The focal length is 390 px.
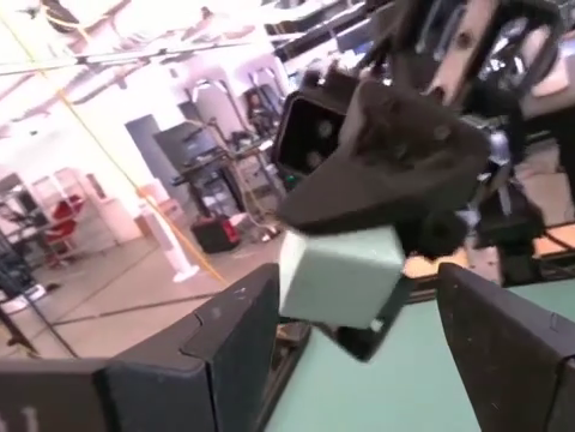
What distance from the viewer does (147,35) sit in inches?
187.72

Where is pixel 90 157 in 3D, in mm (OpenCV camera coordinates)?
(-2583, -766, 5354)

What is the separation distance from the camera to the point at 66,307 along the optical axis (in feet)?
15.099

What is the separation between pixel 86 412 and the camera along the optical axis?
0.038 meters

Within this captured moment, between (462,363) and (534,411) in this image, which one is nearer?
(534,411)

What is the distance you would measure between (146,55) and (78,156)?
162.8 cm

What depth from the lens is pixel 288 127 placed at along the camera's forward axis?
20.4cm

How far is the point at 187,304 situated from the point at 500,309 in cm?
355.1

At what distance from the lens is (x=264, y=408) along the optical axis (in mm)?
567

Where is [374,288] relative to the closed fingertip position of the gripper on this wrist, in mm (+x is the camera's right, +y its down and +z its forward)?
(7, 2, 9)

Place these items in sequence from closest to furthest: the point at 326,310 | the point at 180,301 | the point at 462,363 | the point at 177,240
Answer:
the point at 462,363 < the point at 326,310 < the point at 180,301 < the point at 177,240

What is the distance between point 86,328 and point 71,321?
48.8 centimetres

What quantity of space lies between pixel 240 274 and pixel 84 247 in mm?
3044

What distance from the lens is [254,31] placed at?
4896mm

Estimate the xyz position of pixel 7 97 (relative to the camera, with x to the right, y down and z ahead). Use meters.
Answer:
(-3.358, -1.424, 4.976)

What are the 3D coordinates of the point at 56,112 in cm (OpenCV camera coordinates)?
(-290.2, -131.2, 516.7)

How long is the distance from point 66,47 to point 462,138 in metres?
5.328

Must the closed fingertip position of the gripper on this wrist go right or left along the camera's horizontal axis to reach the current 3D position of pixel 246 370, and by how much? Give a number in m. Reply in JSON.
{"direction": "left", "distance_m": 0.028}

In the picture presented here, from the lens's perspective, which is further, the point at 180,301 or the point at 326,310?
the point at 180,301

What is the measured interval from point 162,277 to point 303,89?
440.7 centimetres

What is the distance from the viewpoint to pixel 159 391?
0.152ft

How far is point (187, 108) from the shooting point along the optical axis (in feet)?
16.485

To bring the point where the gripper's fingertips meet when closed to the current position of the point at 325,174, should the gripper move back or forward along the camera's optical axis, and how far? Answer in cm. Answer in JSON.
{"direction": "forward", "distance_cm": 2.0}

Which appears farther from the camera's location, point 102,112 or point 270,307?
point 102,112

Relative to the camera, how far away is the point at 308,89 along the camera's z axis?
20.1cm

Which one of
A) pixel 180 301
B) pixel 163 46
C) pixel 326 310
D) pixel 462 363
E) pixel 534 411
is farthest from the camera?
pixel 163 46

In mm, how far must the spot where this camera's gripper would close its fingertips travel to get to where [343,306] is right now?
16
